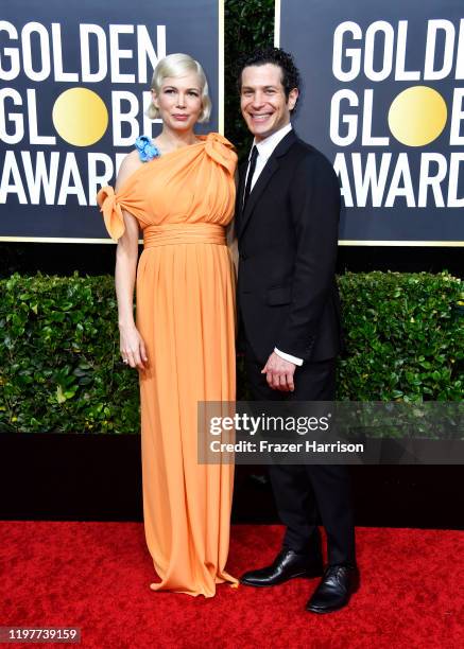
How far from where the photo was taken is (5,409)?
114 inches

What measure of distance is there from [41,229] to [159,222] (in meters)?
1.14

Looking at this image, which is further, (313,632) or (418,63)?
(418,63)

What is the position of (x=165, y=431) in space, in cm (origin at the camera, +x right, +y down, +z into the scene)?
(-26, 41, 221)

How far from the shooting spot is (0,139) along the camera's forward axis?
2.87 m

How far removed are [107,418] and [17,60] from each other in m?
1.82

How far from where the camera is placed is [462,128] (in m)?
2.78

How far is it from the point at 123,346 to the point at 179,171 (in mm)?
692

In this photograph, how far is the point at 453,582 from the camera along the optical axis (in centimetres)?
237

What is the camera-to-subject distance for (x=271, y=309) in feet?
6.73

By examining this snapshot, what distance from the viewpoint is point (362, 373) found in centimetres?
279

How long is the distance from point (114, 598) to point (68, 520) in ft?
2.52

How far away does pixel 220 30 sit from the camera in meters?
2.71

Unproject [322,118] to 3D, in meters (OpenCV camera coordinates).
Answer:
(0.44, -1.02, 2.81)

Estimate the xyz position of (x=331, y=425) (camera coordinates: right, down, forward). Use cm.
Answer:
(40, 41, 231)

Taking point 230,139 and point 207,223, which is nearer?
point 207,223

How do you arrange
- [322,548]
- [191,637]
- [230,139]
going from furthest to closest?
[230,139] > [322,548] > [191,637]

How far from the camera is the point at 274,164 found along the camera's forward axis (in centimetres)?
201

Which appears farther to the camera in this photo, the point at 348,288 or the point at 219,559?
the point at 348,288

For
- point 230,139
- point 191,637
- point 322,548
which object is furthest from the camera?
point 230,139

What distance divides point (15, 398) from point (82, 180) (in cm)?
116

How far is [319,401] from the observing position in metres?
2.12

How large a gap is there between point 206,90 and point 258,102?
0.74ft
